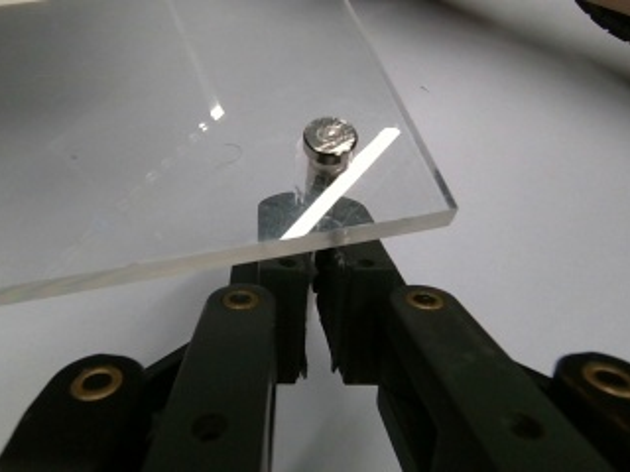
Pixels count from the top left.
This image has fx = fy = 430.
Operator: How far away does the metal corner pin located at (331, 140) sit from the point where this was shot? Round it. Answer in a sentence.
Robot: The metal corner pin located at (331, 140) appears at a camera distance of 9 cm.
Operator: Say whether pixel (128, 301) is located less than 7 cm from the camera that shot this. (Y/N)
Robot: N
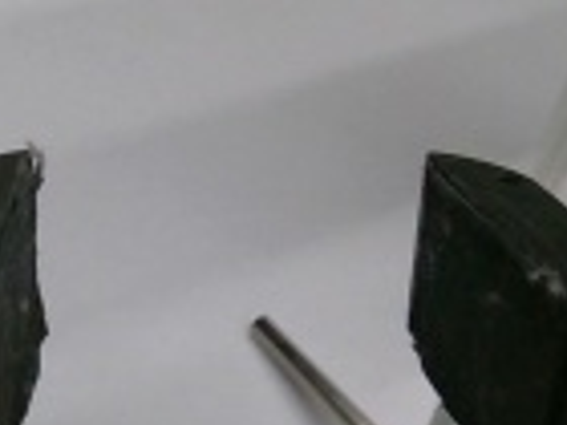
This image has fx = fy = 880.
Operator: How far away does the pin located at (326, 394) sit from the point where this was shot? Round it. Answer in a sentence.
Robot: The pin located at (326, 394) appears at a camera distance of 23 cm.
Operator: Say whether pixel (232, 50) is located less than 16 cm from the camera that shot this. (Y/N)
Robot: N
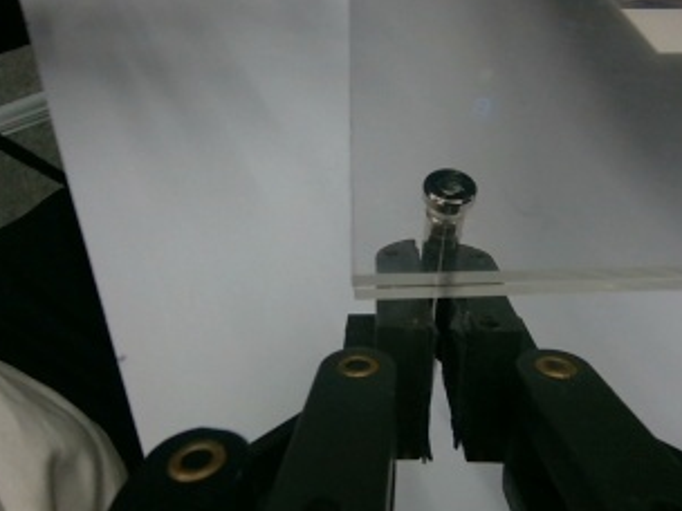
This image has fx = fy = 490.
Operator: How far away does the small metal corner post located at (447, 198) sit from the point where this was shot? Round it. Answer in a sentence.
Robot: The small metal corner post located at (447, 198) appears at a camera distance of 8 cm.
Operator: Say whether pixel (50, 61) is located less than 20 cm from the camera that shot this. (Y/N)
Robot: N
